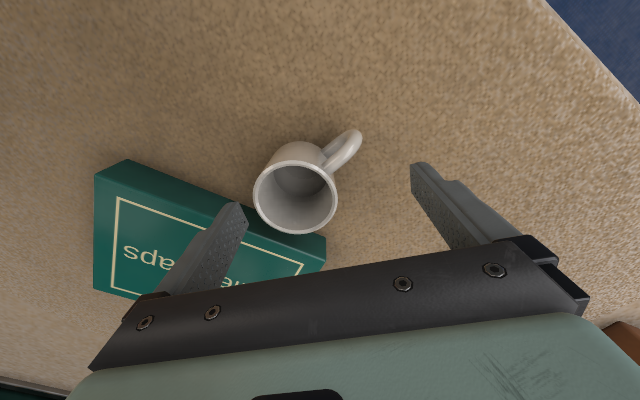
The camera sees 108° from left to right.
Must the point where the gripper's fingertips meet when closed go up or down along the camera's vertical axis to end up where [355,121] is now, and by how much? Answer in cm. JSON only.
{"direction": "up", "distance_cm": 6.8}

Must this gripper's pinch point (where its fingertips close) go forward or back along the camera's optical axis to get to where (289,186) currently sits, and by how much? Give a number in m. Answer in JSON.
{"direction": "forward", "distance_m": 0.083}

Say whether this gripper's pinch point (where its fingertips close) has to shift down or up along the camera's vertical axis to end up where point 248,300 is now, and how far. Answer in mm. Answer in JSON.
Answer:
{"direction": "down", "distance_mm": 30}

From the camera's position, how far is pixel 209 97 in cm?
20.1

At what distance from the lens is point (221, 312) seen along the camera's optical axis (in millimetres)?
62

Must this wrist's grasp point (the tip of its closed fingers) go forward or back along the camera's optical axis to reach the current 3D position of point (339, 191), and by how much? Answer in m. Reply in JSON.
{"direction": "forward", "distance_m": 0.092}

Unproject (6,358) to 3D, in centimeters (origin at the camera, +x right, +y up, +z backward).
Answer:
(-56.5, -28.6, -42.0)

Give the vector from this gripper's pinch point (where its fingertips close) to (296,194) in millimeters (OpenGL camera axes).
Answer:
(-26, 3, -88)

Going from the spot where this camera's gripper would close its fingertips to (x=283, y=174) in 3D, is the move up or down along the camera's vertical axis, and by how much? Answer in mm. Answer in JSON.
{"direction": "up", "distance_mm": 23}

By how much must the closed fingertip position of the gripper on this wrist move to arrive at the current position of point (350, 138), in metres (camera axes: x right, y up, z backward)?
(0.020, 0.043, -0.019)

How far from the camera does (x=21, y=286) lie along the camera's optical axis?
0.324 m

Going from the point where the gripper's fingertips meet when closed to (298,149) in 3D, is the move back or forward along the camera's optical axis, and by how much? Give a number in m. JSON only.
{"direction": "forward", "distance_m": 0.037}

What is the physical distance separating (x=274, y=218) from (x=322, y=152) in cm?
7.1

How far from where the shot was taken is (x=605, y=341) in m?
0.038

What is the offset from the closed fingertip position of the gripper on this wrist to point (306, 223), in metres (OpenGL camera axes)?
(-0.014, -0.023, -0.050)

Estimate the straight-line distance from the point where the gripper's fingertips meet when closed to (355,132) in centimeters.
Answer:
5.9

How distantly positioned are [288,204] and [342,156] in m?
0.082

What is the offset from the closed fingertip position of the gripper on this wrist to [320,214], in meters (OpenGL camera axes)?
(-0.002, -0.015, -0.050)

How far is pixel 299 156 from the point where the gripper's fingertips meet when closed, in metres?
0.041

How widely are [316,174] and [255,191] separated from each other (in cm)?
7.2
